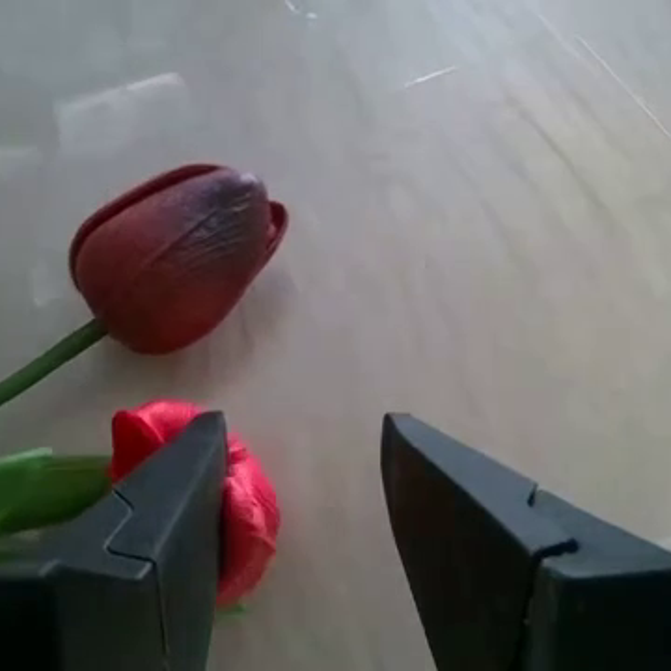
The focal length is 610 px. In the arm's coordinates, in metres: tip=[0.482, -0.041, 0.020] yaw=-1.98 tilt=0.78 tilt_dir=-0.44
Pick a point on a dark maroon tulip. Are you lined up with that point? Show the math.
Dark maroon tulip: at (178, 252)
Going straight down, the gripper lands at: (303, 465)
Gap right in the image ≈ -0.026 m
Gap up in the image ≈ 0.031 m
Image right, in the arm's axes = (cos(yaw), sin(yaw)) = (cos(-1.98), sin(-1.98)) = (-0.398, -0.917)
Image up, in the arm's axes = (-sin(yaw), cos(yaw)) = (0.917, -0.398)
Move = gap right · image right + gap up · image up = -0.026 · (-0.398, -0.917) + 0.031 · (0.917, -0.398) = (0.039, 0.012) m
Goal = tip + move = (0.482, -0.041) + (0.039, 0.012) = (0.521, -0.029) m
Distance to move = √(0.039² + 0.012²) = 0.041 m
Lined up (within 0.02 m)? 0.041 ≥ 0.02, so no
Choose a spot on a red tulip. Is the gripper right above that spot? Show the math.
Red tulip: at (246, 509)
Going straight down, the gripper lands at: (303, 465)
Gap right in the image ≈ -0.012 m
Gap up in the image ≈ -0.014 m
Image right, in the arm's axes = (cos(yaw), sin(yaw)) = (cos(-1.98), sin(-1.98)) = (-0.398, -0.917)
Image up, in the arm's axes = (-sin(yaw), cos(yaw)) = (0.917, -0.398)
Move = gap right · image right + gap up · image up = -0.012 · (-0.398, -0.917) + (-0.014) · (0.917, -0.398) = (-0.008, 0.017) m
Goal = tip + move = (0.482, -0.041) + (-0.008, 0.017) = (0.474, -0.024) m
Distance to move = √((-0.008)² + 0.017²) = 0.019 m
Lined up (within 0.02 m)? 0.019 < 0.02, so yes
